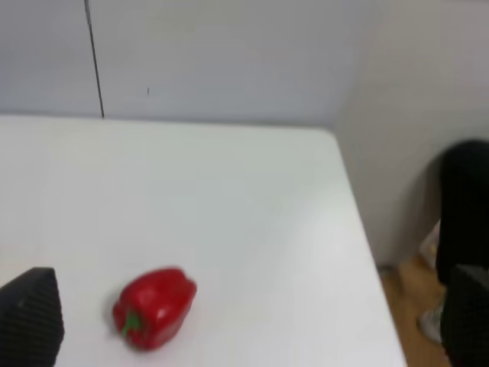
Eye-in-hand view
how much further does the gripper need to advance to be level with the pepper seen at (154, 307) ~303 mm.
how far left-right is the pepper seen at (154, 307) relative to the hand 96 mm left.
From the hand camera, give the pepper seen at (154, 307)'s vertical offset from the gripper centerline. 230 mm down.
